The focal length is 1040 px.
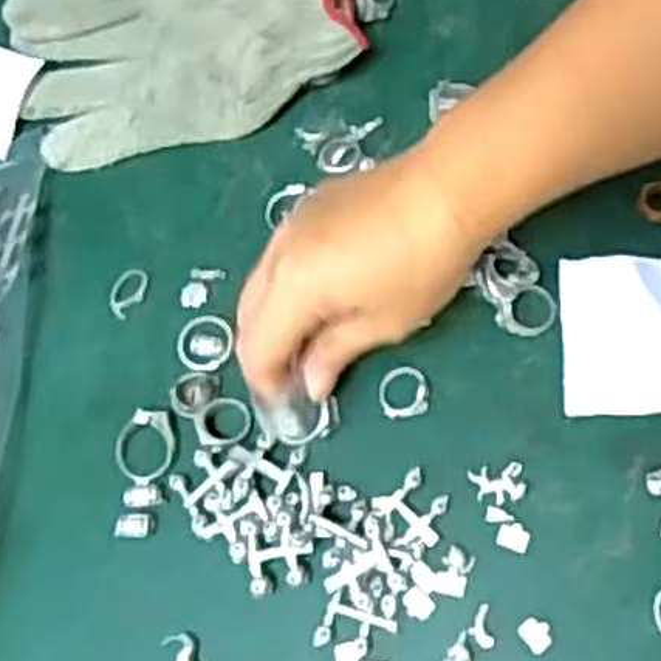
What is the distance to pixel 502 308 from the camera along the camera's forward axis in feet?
1.521

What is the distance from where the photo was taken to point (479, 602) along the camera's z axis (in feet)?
1.428

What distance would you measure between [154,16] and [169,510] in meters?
0.248

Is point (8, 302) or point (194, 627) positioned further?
point (8, 302)

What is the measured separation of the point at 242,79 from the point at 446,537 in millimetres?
240

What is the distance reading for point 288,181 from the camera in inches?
19.90

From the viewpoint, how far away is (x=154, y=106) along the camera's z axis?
52.9 centimetres

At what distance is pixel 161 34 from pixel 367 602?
0.981ft

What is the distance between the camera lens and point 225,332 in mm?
492

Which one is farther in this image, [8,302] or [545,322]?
[8,302]

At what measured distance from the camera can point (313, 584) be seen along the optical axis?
448 millimetres

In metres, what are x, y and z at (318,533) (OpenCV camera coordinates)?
(-0.003, 0.082, 0.448)

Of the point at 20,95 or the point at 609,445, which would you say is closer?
the point at 609,445

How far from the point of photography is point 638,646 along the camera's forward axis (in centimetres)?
42.2

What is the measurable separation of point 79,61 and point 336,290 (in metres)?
0.237

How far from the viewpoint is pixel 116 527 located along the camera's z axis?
47.2 centimetres

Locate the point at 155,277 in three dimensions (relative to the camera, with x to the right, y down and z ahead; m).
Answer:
(-0.080, -0.026, 0.509)

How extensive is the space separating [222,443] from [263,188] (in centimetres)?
12.4

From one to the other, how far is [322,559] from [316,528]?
0.012 m

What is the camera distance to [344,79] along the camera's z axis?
52.3 centimetres

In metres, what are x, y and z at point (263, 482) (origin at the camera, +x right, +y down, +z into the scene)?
(-0.026, 0.063, 0.462)
